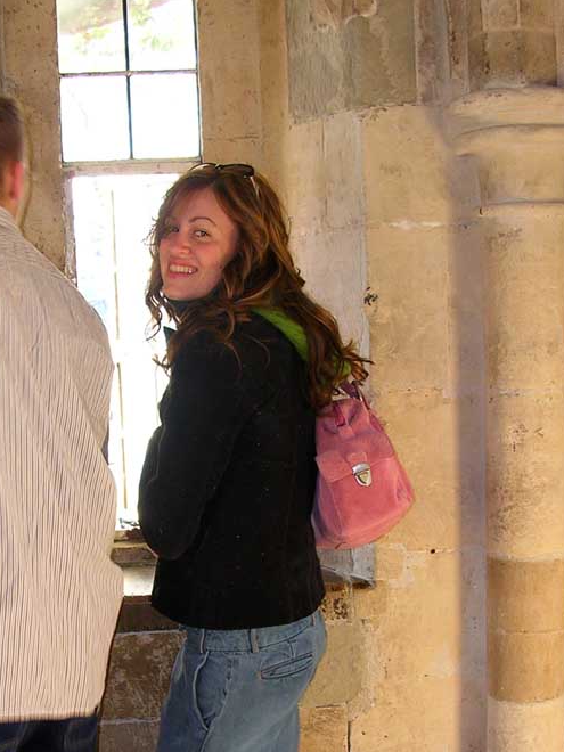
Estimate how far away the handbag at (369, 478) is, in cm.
227.0
